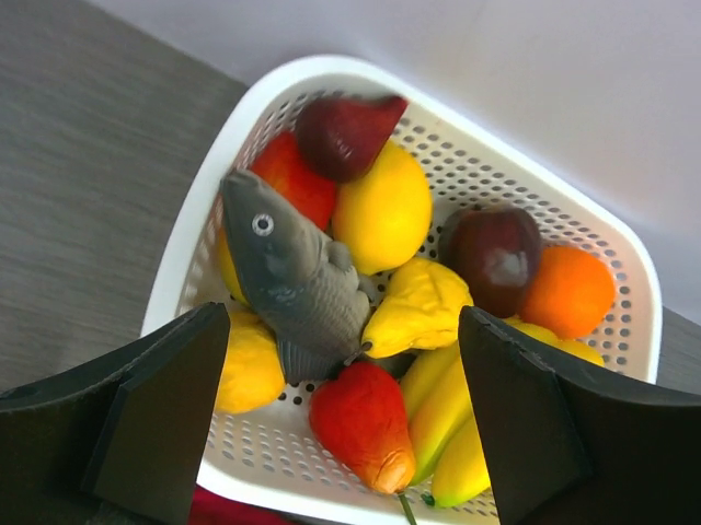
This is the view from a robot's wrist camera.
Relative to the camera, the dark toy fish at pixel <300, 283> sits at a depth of 21.3 centimeters.
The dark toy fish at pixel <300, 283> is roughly 6.0 centimeters across.
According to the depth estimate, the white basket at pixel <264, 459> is 22.9 centimeters from the camera.
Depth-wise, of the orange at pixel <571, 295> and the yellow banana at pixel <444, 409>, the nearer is the yellow banana.
